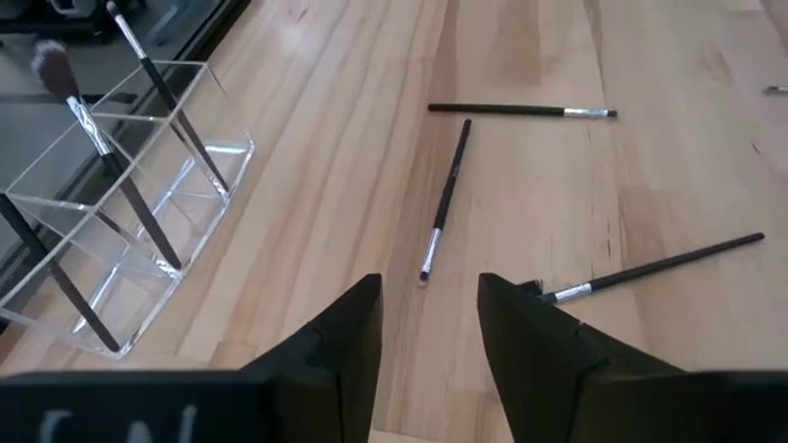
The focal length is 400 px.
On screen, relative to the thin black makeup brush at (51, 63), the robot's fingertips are lower.
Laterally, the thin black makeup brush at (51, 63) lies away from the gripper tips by 0.218 meters to the left.
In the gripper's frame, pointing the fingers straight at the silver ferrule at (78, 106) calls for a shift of 0.208 meters to the left and 0.041 meters up.
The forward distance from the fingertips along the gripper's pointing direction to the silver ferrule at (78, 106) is 0.157 meters.
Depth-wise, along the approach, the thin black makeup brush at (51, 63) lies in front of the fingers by 0.158 meters.
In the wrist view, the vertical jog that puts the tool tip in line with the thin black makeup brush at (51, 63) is 0.066 meters up.
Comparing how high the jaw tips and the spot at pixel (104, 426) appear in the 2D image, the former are higher.
